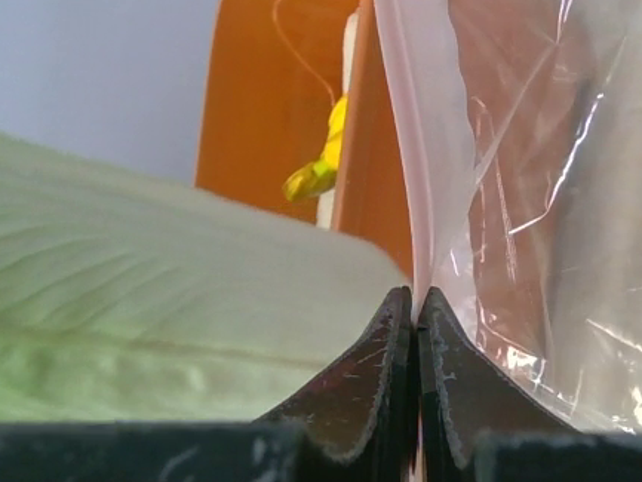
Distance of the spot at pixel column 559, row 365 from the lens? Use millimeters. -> Roughly 380 mm.
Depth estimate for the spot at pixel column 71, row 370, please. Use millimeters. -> 169 mm from the camera.
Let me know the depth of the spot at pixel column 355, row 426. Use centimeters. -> The camera is 7.5 cm from the spot at pixel column 355, row 426.
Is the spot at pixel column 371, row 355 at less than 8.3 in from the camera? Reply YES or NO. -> YES
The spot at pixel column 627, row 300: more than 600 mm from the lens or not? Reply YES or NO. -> NO
